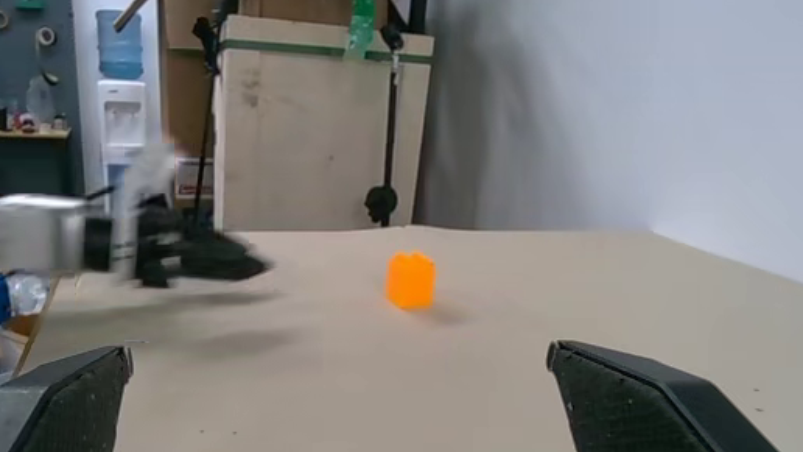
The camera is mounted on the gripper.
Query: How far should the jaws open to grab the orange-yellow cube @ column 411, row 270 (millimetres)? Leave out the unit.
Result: 39
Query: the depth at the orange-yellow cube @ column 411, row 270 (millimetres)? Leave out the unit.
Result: 510
